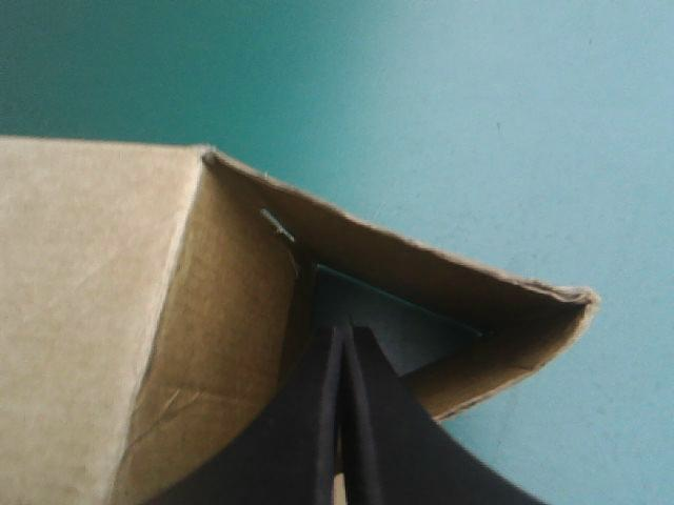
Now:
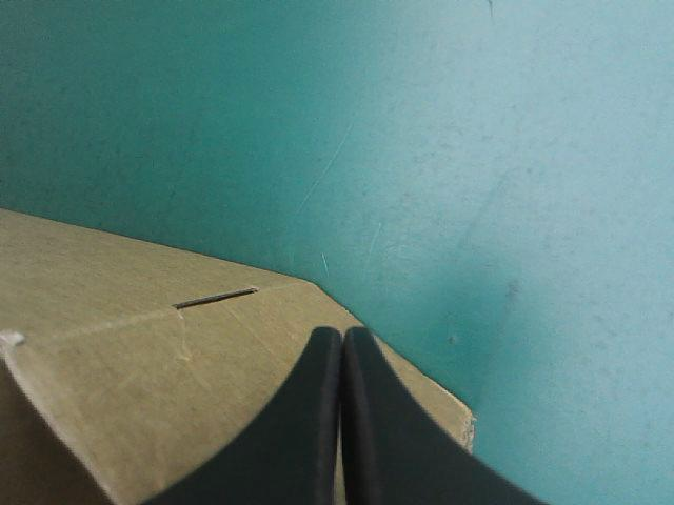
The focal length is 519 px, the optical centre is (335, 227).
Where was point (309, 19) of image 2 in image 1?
[350, 119]
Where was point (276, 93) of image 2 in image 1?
[317, 174]
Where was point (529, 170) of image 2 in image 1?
[533, 256]
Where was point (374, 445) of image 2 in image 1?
on the gripper
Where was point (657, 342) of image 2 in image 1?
[647, 409]
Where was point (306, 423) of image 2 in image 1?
on the gripper
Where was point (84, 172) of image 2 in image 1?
hidden
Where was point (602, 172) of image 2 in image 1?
[593, 262]
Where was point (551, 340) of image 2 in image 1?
[557, 405]
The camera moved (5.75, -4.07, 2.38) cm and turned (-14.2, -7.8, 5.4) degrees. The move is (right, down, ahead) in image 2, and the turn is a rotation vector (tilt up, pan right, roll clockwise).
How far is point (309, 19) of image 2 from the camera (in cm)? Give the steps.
Match in image 1: (350, 119)
Lens distortion: small
Without the rotation = (350, 119) rotated by (14.2, 7.8, -5.4) degrees = (408, -33)
Shift in x = 408 - 309 = 99 px
Pixels from centre = 408 - 335 = 73 px
Depth = (focal length × move right - pixels from centre × move ahead) / shift = (519 × 5.75 - 73 × 2.38) / 99 = (2984.25 - 173.74) / 99 = 2810.51 / 99 = 28.4 cm
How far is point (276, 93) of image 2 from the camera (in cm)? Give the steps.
Match in image 1: (317, 174)
Lens distortion: small
Without the rotation = (317, 174) rotated by (14.2, 7.8, -5.4) degrees = (378, 36)
Shift in x = 378 - 276 = 102 px
Pixels from centre = 378 - 335 = 43 px
Depth = (focal length × move right - pixels from centre × move ahead) / shift = (519 × 5.75 - 43 × 2.38) / 102 = (2984.25 - 102.34) / 102 = 2881.91 / 102 = 28.3 cm
